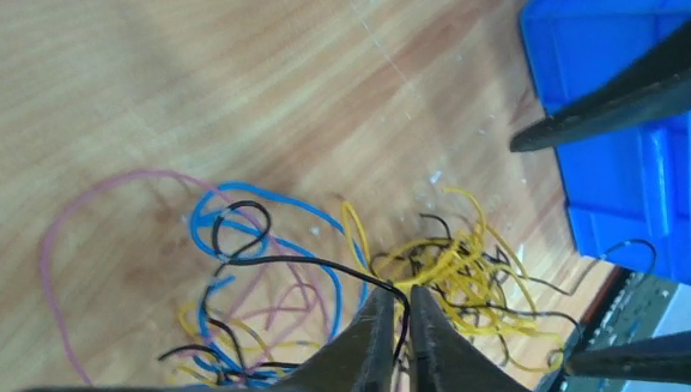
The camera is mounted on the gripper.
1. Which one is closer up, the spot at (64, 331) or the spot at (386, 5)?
The spot at (64, 331)
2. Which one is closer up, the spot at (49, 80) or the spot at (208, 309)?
The spot at (49, 80)
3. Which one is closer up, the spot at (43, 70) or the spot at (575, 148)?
The spot at (43, 70)
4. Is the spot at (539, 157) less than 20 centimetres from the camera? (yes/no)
No
